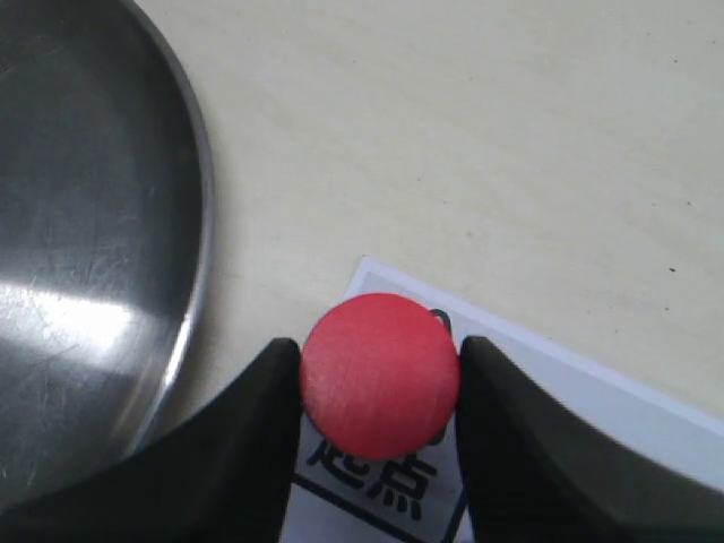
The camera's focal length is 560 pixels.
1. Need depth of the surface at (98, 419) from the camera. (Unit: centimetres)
About 15.7 centimetres.
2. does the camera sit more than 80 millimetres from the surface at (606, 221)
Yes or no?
Yes.
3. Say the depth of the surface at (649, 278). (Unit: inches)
About 7.1 inches from the camera.
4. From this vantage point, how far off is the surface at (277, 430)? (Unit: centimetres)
I'd say 9.9 centimetres.
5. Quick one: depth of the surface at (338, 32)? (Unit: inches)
Looks like 8.3 inches.
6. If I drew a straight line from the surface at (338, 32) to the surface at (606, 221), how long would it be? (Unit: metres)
roughly 0.118 metres
